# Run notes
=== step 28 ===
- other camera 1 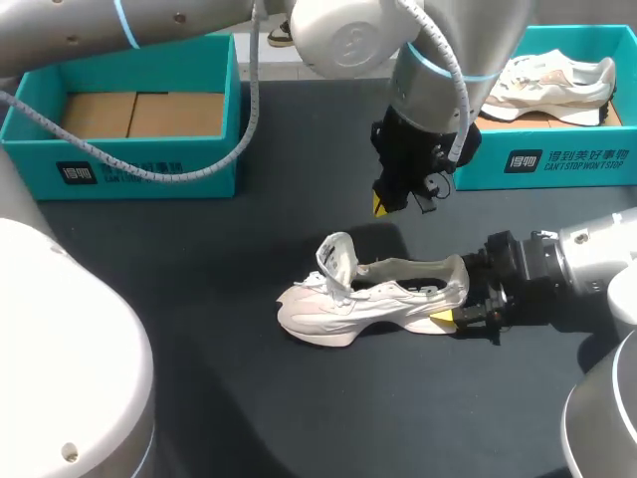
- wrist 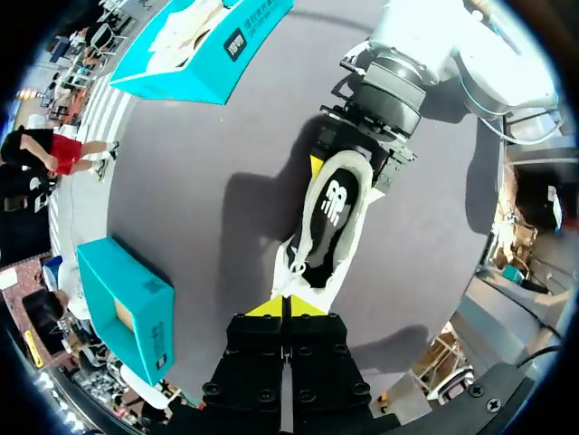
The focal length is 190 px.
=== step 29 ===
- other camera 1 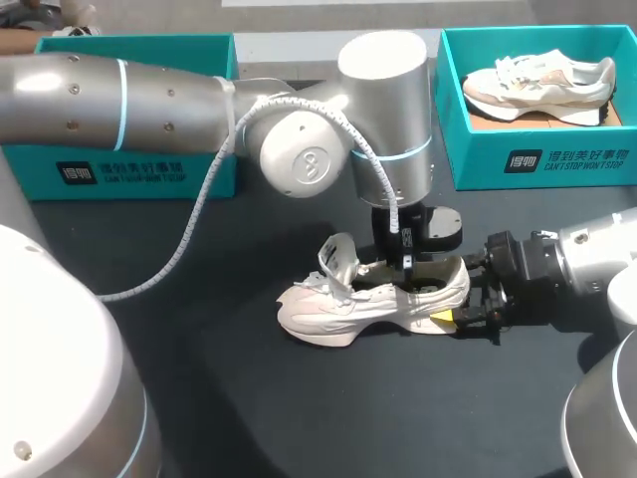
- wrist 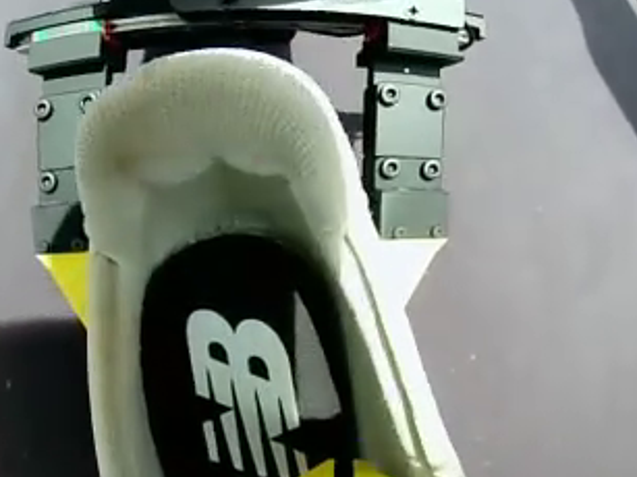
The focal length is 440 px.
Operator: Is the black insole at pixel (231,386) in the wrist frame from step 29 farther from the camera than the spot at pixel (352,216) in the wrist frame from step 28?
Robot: Nope
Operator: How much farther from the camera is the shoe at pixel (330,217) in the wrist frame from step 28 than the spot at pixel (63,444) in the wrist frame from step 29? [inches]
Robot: 5.3 inches
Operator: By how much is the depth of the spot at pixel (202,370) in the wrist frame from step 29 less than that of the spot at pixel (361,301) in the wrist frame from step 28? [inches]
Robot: 7.8 inches
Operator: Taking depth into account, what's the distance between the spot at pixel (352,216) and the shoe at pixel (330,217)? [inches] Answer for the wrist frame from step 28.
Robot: 1.3 inches
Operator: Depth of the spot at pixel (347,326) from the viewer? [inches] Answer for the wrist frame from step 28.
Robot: 13.0 inches
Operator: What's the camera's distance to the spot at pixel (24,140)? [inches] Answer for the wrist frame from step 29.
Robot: 6.8 inches
